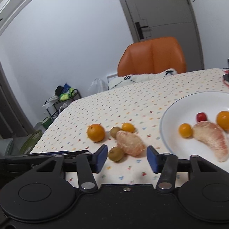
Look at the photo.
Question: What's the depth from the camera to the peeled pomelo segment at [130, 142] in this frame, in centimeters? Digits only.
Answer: 22.4

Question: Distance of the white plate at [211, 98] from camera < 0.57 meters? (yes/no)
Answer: Yes

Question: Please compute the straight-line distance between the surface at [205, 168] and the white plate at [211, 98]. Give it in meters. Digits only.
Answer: 0.234

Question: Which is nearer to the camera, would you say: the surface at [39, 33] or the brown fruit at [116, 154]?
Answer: brown fruit at [116, 154]

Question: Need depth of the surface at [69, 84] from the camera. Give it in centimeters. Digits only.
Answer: 197.1

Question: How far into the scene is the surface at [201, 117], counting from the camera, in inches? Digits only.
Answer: 8.1

